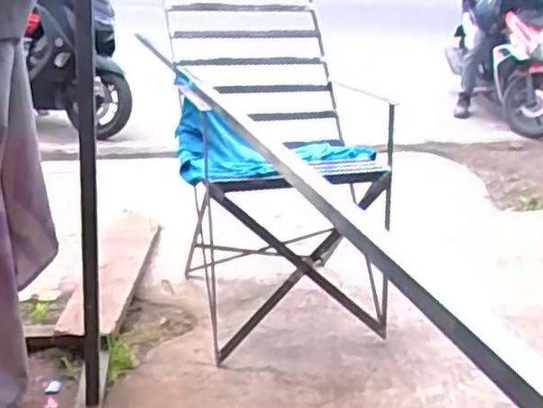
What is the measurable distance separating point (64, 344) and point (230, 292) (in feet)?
1.604

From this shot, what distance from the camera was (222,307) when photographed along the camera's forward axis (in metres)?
1.767

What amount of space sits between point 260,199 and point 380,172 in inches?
29.49

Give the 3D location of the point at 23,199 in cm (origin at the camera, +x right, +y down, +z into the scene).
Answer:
(-45.5, -0.8, 125.7)

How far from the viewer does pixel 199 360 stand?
1.563 meters

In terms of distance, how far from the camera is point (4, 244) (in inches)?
50.02

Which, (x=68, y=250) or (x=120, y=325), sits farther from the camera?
(x=68, y=250)

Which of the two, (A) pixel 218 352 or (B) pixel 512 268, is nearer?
(A) pixel 218 352

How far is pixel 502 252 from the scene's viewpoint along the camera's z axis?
2321 millimetres

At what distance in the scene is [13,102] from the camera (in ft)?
3.738

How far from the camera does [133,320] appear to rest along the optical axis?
168.3cm

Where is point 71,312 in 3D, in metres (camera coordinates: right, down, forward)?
(-0.472, 0.255, 1.622)

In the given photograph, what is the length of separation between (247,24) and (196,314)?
0.789 metres

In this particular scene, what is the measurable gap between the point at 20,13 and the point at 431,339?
3.881 ft

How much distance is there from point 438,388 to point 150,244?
0.936 m

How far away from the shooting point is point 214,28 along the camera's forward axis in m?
1.825

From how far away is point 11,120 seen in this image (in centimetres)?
116.0

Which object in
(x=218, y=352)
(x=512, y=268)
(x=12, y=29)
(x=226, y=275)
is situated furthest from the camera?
(x=512, y=268)

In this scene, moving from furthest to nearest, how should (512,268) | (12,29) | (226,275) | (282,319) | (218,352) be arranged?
(512,268)
(226,275)
(282,319)
(218,352)
(12,29)

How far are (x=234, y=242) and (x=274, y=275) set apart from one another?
181mm

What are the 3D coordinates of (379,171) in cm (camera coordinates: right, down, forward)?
(24.5, -7.3, 153.9)

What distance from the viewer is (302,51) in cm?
186.8

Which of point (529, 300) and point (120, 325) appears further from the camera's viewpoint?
point (529, 300)
